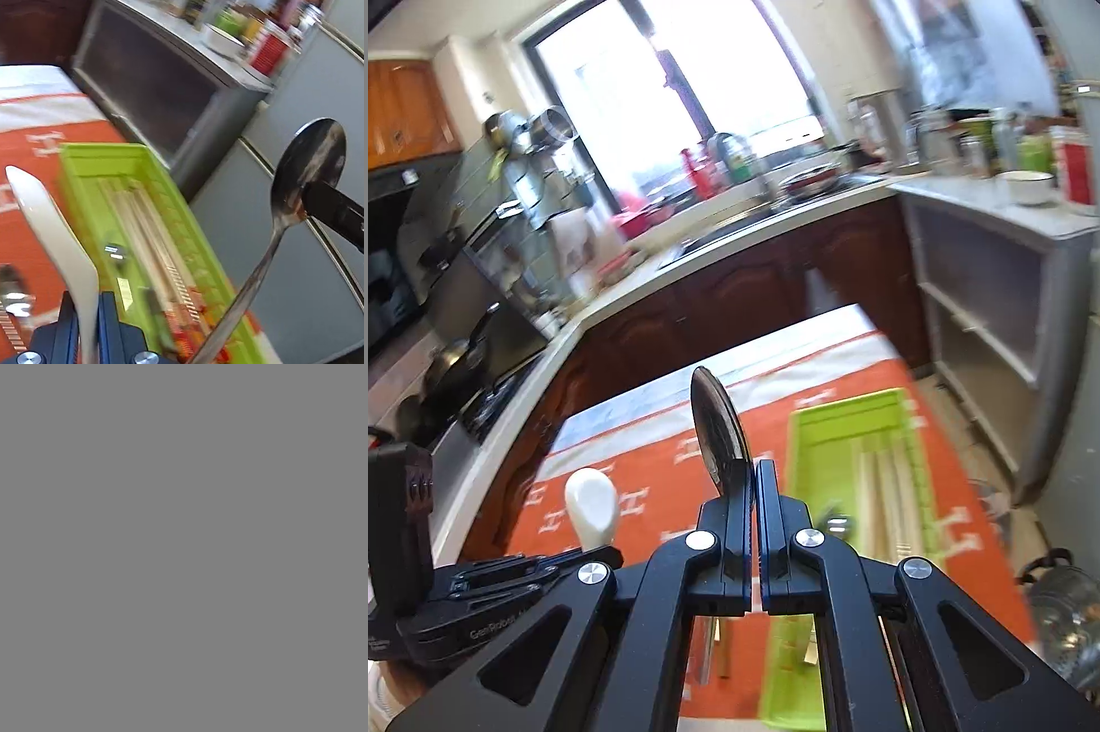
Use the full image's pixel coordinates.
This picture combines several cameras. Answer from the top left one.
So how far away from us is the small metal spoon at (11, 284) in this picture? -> 21.4 cm.
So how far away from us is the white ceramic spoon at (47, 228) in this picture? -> 9.5 cm.
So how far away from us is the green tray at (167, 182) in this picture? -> 36.1 cm.
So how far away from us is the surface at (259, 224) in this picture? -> 72.1 cm.
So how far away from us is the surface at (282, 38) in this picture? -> 69.6 cm.
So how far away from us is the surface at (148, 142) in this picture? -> 88.5 cm.
